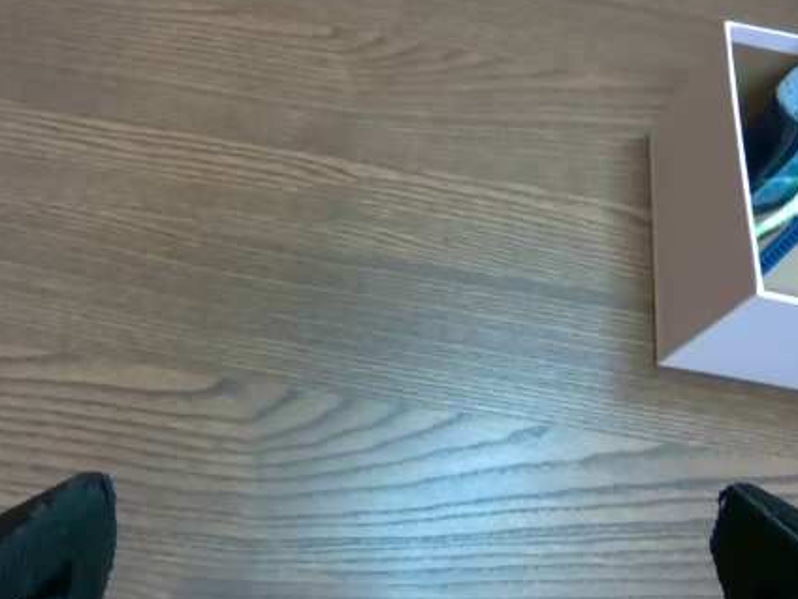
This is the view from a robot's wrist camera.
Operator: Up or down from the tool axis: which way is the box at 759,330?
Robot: down
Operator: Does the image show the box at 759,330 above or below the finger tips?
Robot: above
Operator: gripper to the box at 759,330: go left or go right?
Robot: right
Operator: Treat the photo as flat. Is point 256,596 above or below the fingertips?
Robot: below
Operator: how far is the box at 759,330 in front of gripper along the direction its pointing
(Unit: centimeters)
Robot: 19.7 centimeters
